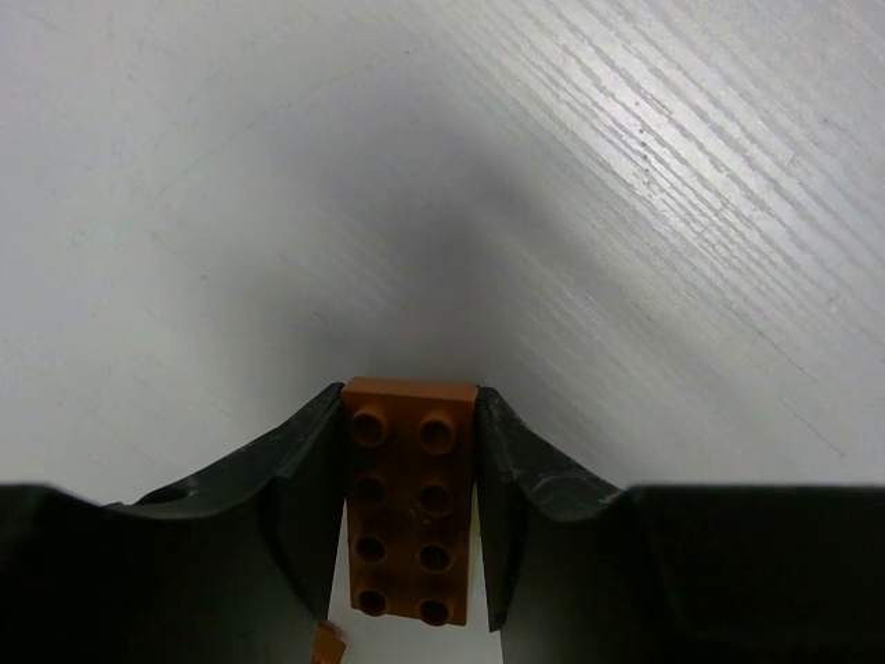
Query: Can I get the width of the orange-brown brick at (410, 491)? Reply in plain English.
Result: It measures about 3.0 centimetres.
Query: How far off is the orange-brown brick at (410, 491) from whoever took this picture? Reply in plain English.
Result: 13.3 centimetres.
